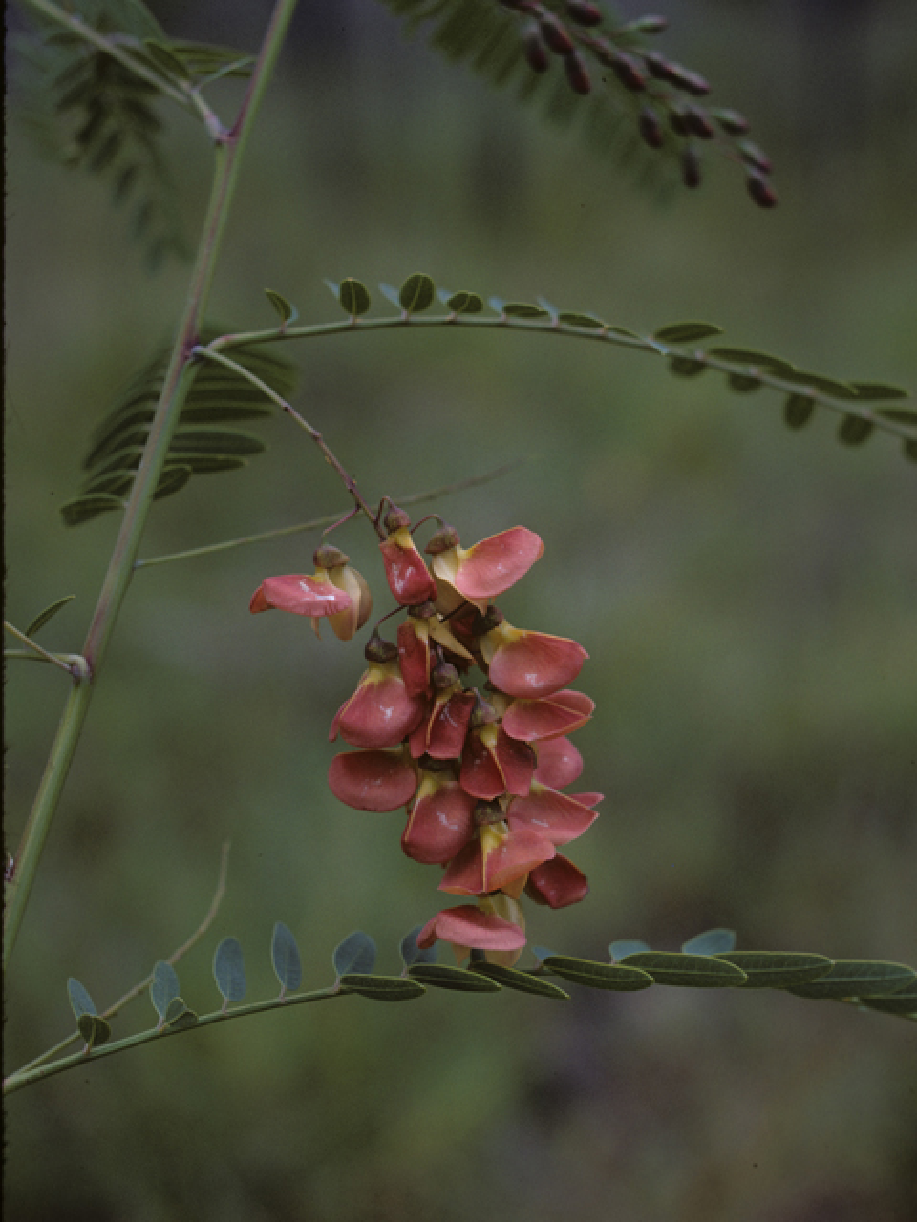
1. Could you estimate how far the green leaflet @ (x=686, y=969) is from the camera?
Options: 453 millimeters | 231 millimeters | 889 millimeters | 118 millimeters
231 millimeters
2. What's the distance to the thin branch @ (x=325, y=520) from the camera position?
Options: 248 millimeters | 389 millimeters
248 millimeters
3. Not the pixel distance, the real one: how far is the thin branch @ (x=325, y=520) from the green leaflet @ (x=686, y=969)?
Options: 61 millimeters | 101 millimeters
101 millimeters
